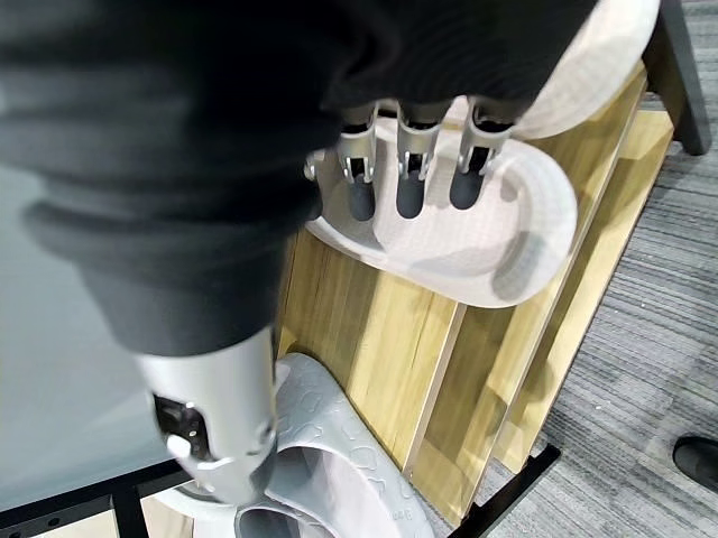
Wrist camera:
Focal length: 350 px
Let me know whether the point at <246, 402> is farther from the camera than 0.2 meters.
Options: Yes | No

No

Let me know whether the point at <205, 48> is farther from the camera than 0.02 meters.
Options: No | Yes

Yes

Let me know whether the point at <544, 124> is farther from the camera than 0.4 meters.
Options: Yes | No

No

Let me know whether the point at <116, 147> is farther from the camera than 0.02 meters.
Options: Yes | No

Yes

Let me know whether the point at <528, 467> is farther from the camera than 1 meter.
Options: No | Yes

No

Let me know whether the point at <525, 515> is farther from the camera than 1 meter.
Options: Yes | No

No

